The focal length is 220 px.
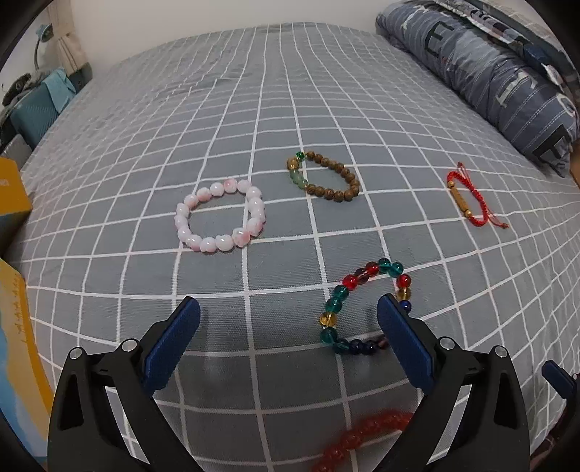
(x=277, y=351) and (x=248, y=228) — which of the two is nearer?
(x=277, y=351)

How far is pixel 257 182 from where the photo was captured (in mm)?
189

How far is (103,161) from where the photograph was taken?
23.1 cm

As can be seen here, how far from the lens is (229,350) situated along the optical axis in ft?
0.38

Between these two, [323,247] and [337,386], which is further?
[323,247]

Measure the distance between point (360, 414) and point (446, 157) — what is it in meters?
0.29

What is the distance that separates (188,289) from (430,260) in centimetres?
17.7

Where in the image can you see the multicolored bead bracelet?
(363, 304)

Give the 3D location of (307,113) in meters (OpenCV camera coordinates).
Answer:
(0.027, -0.168, 0.267)

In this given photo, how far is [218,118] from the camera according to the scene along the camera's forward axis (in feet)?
0.87

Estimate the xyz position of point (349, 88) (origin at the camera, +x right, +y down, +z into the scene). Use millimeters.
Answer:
(117, -287, 346)

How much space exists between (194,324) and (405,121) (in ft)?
1.18

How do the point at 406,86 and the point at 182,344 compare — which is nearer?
the point at 182,344

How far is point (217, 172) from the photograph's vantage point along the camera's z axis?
0.20 metres

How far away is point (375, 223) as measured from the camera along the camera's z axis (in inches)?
6.45

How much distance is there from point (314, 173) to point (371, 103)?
232mm

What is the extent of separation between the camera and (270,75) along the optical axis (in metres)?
0.38

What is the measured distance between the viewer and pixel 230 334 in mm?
121
